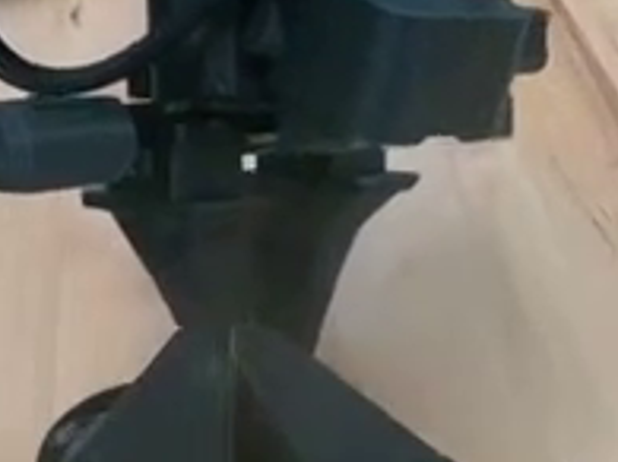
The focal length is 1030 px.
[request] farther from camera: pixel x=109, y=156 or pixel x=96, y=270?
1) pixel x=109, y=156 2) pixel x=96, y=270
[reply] 2
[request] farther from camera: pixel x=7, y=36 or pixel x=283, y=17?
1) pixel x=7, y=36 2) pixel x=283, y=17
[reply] 1
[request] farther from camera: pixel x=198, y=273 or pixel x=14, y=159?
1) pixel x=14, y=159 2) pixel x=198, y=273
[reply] 2
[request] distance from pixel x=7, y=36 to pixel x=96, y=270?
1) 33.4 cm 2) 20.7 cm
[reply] 2
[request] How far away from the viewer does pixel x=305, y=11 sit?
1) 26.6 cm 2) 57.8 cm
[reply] 1
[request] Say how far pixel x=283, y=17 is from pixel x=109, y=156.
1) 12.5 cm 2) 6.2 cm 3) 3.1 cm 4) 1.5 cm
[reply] 2
